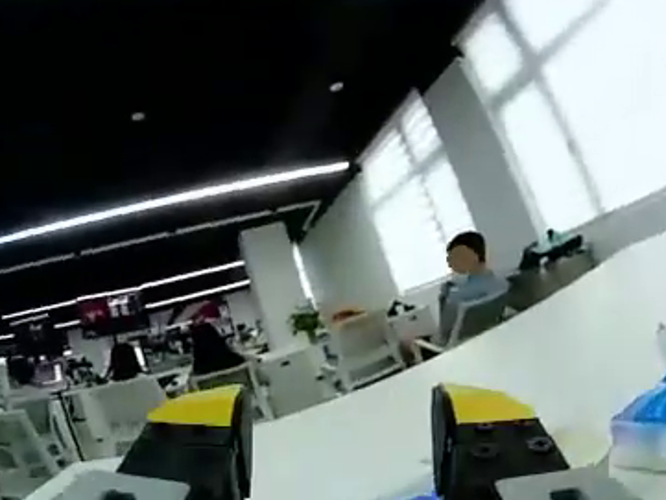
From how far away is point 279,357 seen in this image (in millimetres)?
3165

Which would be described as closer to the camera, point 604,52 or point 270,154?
point 604,52

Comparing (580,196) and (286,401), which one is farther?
(286,401)

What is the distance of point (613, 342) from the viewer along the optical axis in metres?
0.547

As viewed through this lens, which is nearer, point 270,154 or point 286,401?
point 286,401

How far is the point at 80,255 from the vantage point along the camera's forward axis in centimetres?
470.3

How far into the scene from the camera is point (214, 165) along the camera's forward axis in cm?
394.2

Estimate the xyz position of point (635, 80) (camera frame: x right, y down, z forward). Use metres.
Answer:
(1.752, -0.933, 1.592)

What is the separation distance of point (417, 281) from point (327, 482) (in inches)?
163.29

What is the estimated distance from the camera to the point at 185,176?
3.905 meters

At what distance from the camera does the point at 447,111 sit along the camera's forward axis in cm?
329.3

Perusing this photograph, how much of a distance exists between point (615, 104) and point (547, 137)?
2.069 ft

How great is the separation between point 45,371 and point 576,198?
4.797 metres

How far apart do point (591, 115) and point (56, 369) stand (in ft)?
16.158

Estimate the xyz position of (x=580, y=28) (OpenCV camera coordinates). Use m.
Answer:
(1.564, -1.361, 1.804)

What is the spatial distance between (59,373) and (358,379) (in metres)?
2.884

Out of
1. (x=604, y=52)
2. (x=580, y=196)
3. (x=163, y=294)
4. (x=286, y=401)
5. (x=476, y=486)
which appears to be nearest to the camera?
(x=476, y=486)

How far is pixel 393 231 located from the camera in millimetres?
4756

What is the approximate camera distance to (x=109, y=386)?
209.8cm

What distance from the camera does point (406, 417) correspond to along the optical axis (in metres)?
0.668

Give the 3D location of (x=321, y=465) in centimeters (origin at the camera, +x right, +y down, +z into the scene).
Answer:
(-2.1, 34.3, 55.3)

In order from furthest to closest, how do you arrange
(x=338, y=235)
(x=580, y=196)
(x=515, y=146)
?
(x=338, y=235), (x=515, y=146), (x=580, y=196)

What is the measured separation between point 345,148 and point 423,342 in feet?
9.151
